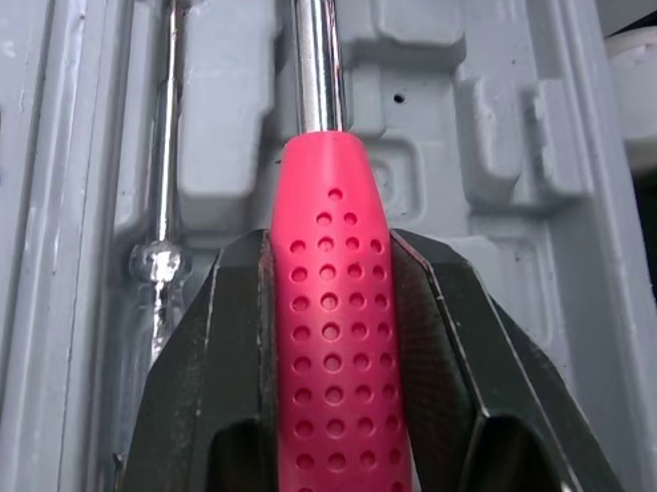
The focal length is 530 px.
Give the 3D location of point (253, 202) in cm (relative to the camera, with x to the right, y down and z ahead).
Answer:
(-1.7, -1.0, 11.4)

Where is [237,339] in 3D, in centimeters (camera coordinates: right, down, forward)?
(-1.1, 1.2, 6.5)

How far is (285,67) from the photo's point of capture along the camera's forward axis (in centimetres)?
12.4

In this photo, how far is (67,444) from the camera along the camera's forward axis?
8.4cm

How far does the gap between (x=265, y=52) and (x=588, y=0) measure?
0.091 meters

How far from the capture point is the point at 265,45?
0.115 meters

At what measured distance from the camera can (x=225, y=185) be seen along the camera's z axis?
10.5 centimetres

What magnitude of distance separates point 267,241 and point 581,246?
77mm

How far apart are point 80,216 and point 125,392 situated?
35 millimetres

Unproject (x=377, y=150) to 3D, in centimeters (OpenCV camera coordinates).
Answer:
(1.2, -2.3, 12.8)

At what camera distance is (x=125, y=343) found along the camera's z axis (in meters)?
0.103

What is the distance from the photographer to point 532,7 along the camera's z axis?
145 millimetres

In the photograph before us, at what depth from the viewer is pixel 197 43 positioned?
11.2 cm

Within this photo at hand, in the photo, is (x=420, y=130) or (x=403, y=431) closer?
(x=403, y=431)

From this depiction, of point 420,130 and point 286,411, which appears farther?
point 420,130

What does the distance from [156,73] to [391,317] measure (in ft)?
0.242

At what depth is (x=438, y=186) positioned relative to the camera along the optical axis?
129 mm

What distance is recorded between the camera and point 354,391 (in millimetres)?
82

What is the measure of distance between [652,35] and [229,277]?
0.980 ft

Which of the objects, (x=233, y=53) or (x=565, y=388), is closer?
(x=565, y=388)
